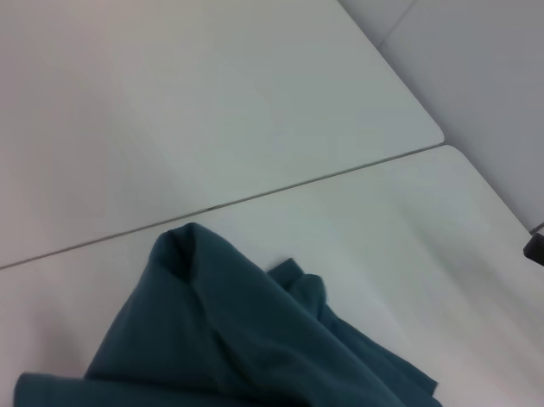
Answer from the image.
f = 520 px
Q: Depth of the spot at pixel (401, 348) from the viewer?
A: 0.521 metres.
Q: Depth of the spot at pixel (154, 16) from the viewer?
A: 0.648 metres.
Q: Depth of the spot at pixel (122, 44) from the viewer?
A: 0.589 metres.
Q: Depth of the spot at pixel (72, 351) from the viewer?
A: 0.374 metres.
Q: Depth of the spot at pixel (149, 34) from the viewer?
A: 0.623 metres.
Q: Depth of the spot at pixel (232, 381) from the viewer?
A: 0.395 metres.
